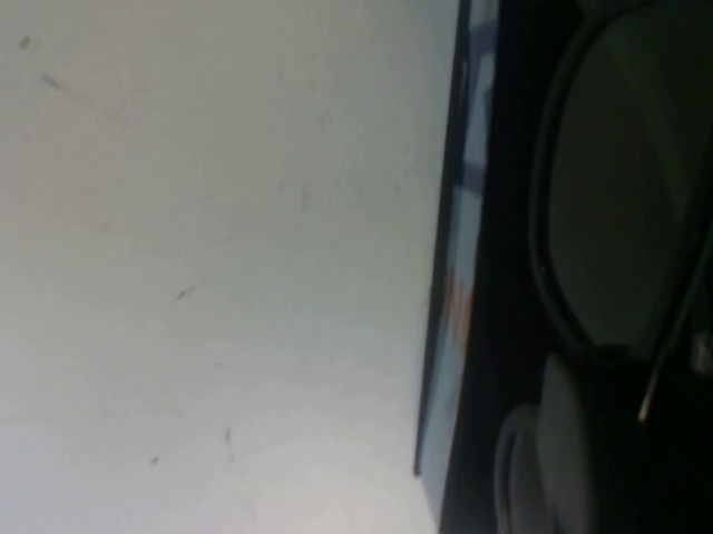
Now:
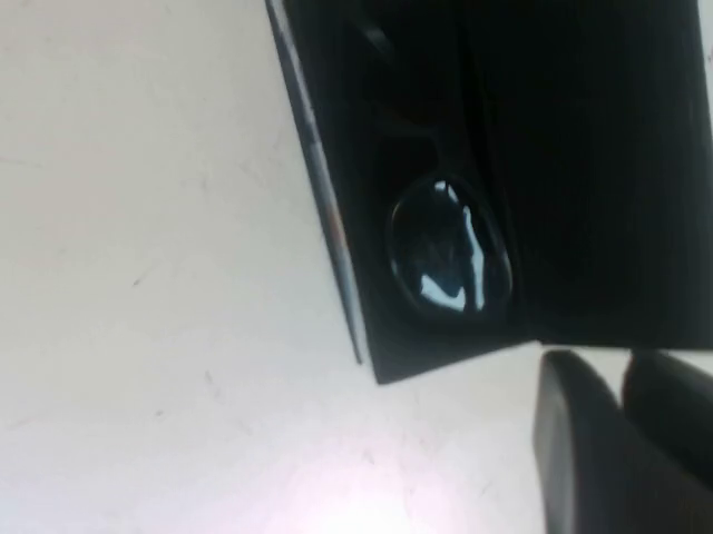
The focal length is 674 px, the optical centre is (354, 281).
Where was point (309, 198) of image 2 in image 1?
[424, 252]
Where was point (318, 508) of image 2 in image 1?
out of view
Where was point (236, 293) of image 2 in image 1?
[299, 339]
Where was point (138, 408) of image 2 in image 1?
[140, 440]
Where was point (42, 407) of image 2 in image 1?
[27, 407]
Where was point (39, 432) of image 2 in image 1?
[16, 433]
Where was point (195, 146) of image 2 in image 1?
[306, 149]
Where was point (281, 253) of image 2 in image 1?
[368, 307]
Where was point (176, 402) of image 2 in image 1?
[187, 445]
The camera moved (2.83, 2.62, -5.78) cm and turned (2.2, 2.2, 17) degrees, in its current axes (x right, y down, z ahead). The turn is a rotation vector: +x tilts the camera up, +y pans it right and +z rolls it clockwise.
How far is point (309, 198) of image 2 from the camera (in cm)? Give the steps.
In image 1: (424, 252)
Lens distortion: small
Corrected for the turn = (424, 252) rotated by (-2.2, -2.2, -17) degrees = (391, 262)
Parallax in x = 391 - 309 = 82 px
Pixels from centre = 391 - 354 = 37 px
Depth = (focal length * move right - pixels from centre * move ahead) / parallax = (674 * 2.83 - 37 * (-5.78)) / 82 = (1907.42 - (-213.86)) / 82 = 2121.28 / 82 = 25.9 cm
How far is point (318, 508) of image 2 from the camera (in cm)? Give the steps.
In image 1: out of view, so can't triangulate
Estimated depth: about 29.0 cm
